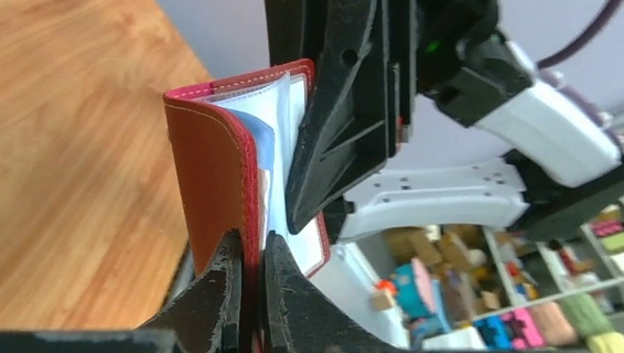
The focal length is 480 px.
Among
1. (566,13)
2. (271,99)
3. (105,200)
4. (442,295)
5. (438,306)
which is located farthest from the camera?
(442,295)

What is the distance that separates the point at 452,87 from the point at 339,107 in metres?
0.15

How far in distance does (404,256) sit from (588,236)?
160.1 cm

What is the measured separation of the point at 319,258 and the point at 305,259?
1.5 centimetres

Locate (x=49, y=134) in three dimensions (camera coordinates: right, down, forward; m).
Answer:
(-0.218, -0.035, 0.373)

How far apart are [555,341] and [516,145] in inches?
163.00

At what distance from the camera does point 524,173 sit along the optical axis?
0.53m

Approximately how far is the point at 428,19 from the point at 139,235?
0.30 metres

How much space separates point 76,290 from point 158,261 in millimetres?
99

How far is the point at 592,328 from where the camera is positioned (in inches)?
153.55

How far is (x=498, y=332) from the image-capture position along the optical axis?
419.3cm

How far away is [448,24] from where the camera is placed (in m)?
0.33

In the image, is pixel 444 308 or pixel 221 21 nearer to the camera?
pixel 221 21

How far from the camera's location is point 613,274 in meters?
4.14

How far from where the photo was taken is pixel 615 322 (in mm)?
4222

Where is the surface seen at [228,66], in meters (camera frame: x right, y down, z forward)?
(-0.133, -0.173, 0.747)

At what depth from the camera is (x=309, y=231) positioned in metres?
0.22

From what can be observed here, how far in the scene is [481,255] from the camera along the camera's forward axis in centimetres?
468.3

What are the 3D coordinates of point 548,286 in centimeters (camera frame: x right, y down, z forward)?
(206.2, 96.9, 439.4)

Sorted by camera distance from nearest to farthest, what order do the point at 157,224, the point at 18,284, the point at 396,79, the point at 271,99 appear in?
the point at 271,99 < the point at 396,79 < the point at 18,284 < the point at 157,224

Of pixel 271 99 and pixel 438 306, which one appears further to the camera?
pixel 438 306

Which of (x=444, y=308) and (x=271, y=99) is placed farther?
(x=444, y=308)

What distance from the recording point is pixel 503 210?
514 mm
